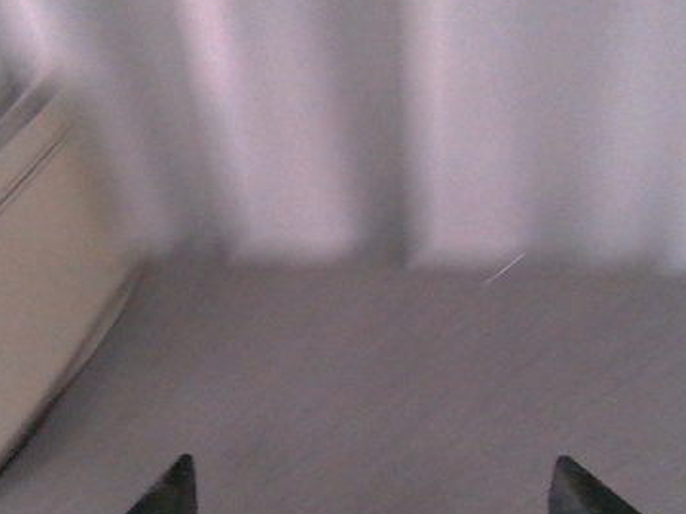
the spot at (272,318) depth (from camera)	46.2 cm
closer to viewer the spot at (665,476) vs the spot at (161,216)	the spot at (665,476)
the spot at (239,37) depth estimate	50.4 cm
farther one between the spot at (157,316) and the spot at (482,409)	the spot at (157,316)
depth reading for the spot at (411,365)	41.4 cm
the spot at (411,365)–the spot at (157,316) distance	17.3 cm
